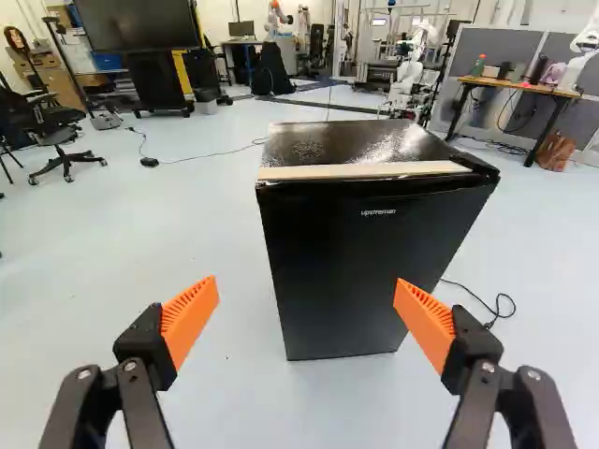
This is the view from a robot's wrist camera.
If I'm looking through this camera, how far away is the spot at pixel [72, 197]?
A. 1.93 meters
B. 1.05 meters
A
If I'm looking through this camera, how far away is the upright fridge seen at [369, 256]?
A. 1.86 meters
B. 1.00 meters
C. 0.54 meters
C
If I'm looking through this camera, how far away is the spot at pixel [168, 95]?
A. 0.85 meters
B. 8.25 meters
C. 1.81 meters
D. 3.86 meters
D
